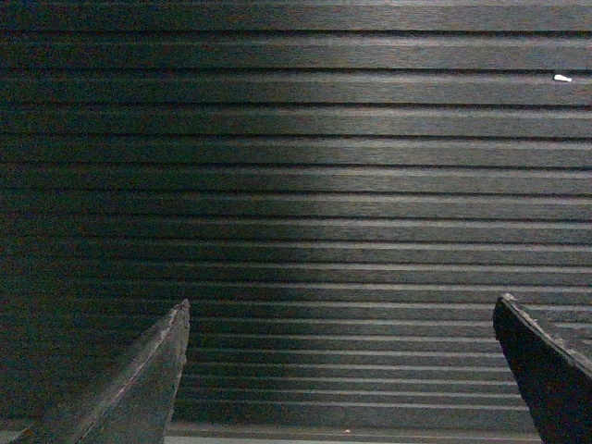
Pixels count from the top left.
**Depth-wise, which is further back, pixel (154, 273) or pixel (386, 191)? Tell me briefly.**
Looks like pixel (154, 273).

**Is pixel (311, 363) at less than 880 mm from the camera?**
yes

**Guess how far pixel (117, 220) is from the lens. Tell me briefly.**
311 mm, roughly.

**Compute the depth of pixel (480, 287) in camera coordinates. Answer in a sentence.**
It's roughly 335 mm from the lens.

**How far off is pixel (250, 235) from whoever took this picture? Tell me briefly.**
314 mm, roughly.

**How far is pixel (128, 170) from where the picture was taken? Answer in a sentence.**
The camera is 286 mm from pixel (128, 170).

